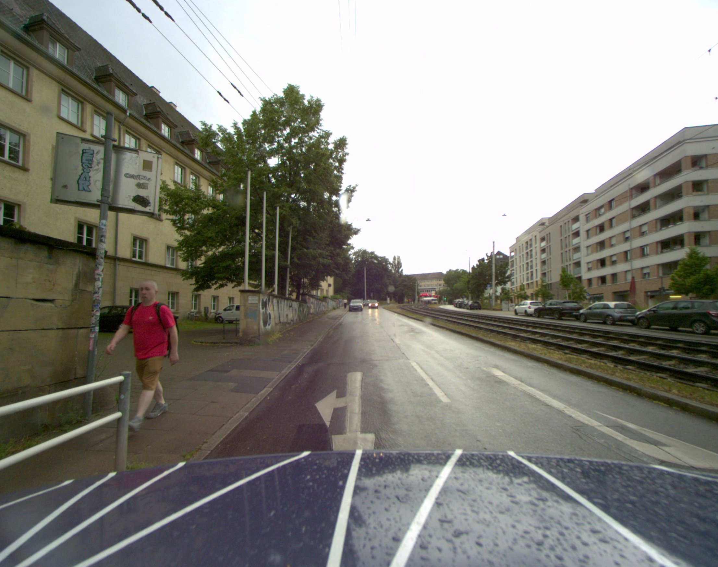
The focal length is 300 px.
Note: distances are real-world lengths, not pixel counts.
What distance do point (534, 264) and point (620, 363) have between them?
80508 mm

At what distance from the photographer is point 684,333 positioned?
14.6 metres

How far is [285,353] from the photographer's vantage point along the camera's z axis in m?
9.13

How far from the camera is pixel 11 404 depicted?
9.50ft

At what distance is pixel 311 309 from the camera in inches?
840

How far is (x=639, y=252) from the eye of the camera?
133 feet

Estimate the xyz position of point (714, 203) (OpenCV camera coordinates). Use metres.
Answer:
(39.17, -8.69, 33.20)

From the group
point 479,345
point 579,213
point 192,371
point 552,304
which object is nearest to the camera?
point 192,371

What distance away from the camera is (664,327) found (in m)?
14.8

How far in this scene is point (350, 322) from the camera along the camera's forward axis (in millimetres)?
21895

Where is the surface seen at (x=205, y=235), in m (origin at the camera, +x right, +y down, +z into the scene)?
(-8.07, -2.47, 15.68)

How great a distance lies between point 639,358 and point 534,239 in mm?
80050

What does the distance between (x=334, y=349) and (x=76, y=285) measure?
24.0ft

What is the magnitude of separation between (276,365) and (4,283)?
5.23 metres

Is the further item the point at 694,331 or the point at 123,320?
the point at 694,331

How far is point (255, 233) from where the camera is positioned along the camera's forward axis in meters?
18.1

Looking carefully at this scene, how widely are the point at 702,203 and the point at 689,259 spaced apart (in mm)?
14812

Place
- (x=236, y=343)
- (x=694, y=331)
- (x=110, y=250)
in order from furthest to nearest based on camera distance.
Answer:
(x=110, y=250), (x=694, y=331), (x=236, y=343)

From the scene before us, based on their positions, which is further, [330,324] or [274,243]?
[330,324]

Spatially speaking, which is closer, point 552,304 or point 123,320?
point 123,320

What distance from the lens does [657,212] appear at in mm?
37872

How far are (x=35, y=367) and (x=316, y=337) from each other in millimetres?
9579

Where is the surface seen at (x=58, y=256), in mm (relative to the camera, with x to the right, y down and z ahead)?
(-3415, -296, 3379)
